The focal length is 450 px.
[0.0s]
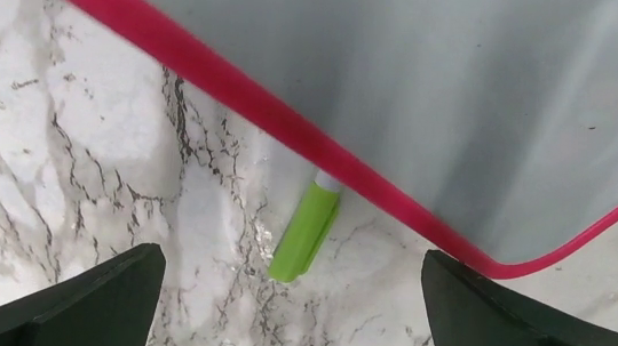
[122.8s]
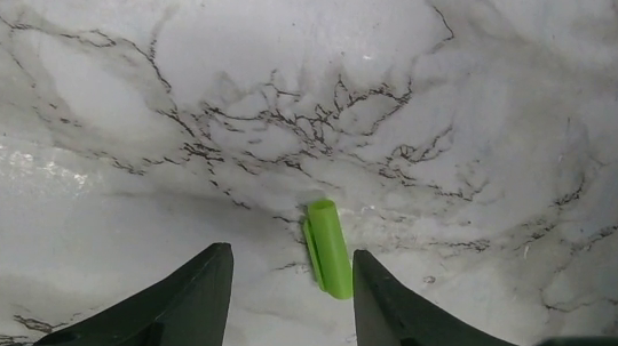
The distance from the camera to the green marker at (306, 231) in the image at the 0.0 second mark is 17 centimeters.
